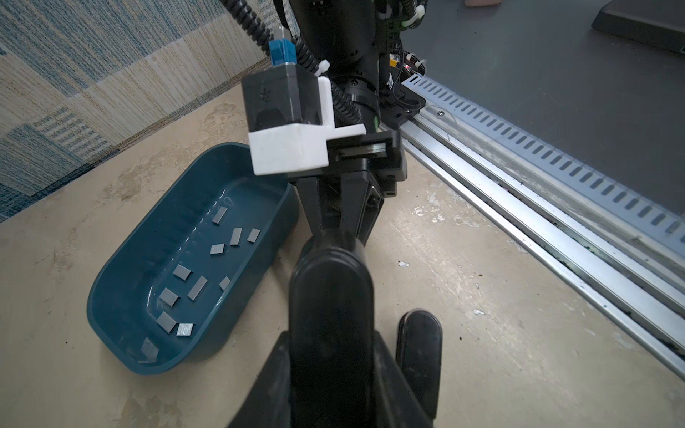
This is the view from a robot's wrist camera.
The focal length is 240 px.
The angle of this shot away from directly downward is 31°.
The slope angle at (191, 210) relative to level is 83°.
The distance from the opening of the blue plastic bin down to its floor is 61 mm.
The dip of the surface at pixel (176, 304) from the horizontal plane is 6°.
